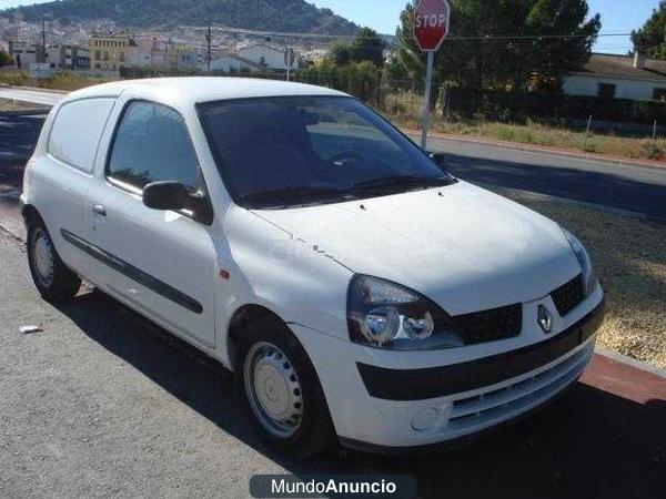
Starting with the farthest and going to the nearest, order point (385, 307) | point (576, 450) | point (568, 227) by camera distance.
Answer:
point (568, 227) > point (576, 450) > point (385, 307)

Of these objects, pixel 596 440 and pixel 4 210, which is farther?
pixel 4 210

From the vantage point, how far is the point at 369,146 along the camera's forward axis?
14.4 ft

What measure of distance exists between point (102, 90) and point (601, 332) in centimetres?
377

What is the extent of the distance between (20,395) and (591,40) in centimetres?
4347

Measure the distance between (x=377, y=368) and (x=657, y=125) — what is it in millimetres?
40043

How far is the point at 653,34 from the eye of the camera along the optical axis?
6919 cm

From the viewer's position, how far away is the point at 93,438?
3545mm

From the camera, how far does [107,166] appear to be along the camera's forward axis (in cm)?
453

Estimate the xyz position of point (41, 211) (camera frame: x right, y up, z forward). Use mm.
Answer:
(-2103, 276, 5254)

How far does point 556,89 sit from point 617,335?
40.5m

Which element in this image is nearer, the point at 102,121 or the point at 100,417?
the point at 100,417

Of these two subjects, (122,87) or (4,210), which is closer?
(122,87)

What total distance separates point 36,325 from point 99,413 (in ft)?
4.95

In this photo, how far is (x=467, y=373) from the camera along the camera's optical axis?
2.91 meters

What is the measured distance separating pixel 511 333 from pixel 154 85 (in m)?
2.61

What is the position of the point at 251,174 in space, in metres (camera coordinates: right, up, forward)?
(-0.42, 0.38, 3.73)

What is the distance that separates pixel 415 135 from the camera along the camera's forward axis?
81.3ft

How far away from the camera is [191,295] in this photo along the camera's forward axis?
3725 mm

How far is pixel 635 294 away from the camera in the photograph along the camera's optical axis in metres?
5.70

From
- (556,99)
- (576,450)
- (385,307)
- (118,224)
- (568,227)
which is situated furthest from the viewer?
(556,99)

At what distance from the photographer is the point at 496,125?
98.1 ft

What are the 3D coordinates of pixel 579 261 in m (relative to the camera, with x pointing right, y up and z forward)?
(1.23, -0.06, 3.62)
